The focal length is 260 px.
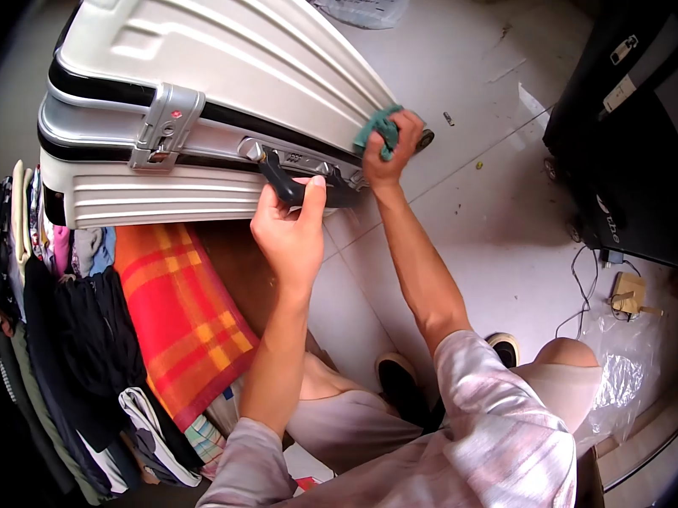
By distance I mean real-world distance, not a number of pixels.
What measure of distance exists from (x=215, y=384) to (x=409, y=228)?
46.1 centimetres

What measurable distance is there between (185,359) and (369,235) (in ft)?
1.731

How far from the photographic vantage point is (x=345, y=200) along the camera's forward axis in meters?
0.690

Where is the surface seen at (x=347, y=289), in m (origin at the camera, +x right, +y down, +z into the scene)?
(0.023, 0.096, 0.707)

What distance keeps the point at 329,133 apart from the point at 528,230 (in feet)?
1.594

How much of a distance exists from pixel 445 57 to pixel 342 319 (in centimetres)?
78.5

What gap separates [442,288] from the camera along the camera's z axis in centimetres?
34.8

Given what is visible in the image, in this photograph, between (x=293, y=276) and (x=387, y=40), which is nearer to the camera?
(x=293, y=276)

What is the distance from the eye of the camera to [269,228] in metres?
0.245

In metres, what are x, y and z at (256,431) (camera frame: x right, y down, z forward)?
(-0.111, 0.232, 0.268)

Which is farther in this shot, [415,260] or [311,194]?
[415,260]

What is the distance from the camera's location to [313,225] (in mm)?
247

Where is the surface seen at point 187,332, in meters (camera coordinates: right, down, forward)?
(-0.309, 0.161, 0.446)

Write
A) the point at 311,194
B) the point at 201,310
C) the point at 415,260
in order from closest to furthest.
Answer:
the point at 311,194 < the point at 415,260 < the point at 201,310

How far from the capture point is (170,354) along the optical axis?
0.384 m

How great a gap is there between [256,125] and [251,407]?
0.341 metres

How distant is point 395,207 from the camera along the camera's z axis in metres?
0.380

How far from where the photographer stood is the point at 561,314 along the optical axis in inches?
17.74

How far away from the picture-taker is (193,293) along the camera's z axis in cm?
50.0

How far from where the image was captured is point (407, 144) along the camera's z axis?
32.9cm

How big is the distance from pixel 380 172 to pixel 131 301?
0.525 meters

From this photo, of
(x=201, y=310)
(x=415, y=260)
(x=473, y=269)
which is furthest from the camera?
(x=473, y=269)
